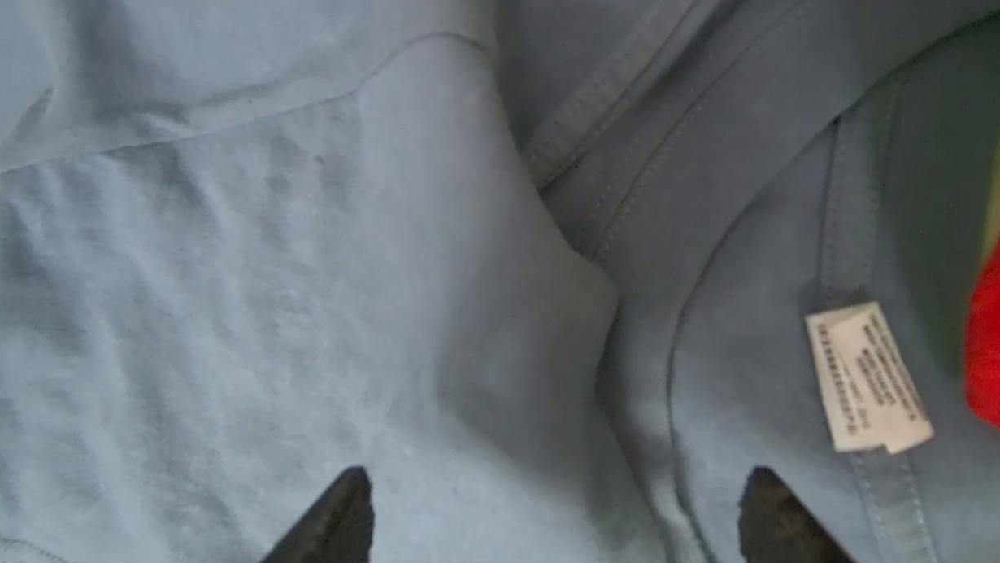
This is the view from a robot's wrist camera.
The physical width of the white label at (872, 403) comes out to 1.9 centimetres.
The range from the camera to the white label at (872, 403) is 12.1 centimetres.
